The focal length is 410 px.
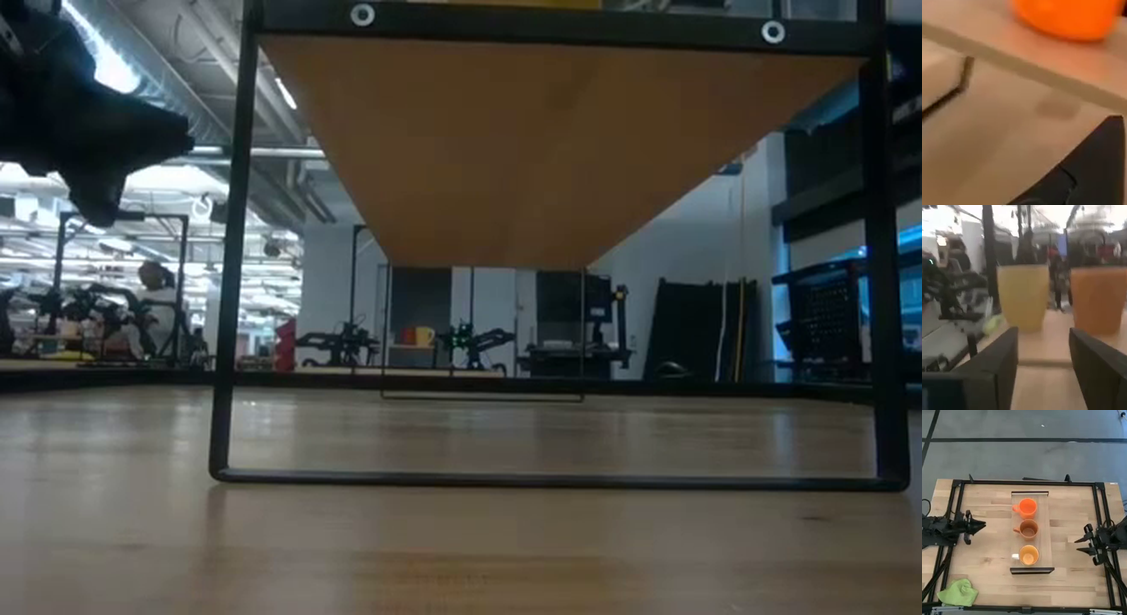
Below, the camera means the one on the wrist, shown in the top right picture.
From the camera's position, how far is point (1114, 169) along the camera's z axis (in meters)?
0.076

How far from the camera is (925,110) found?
0.446m

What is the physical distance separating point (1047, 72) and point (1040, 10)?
5.4 cm

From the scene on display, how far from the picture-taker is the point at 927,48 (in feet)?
1.883

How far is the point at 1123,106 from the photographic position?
233 millimetres

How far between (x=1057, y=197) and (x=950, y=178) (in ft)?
1.018

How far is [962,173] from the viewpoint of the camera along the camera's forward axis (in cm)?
37.3

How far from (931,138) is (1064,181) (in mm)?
349

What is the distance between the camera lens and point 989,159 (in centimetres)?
40.0

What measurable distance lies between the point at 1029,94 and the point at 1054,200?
47.4cm

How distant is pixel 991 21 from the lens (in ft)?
0.947

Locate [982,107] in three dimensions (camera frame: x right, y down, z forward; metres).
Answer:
(-0.044, 0.005, 0.479)

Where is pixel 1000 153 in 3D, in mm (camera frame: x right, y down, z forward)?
(-21, 48, 412)

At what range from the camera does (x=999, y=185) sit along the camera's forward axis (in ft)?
1.213

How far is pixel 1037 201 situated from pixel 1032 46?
20.6 cm

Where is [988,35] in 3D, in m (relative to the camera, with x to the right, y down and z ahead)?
(-0.021, -0.042, 0.262)

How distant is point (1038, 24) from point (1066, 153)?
19.3 centimetres

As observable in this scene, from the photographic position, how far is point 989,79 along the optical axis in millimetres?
545
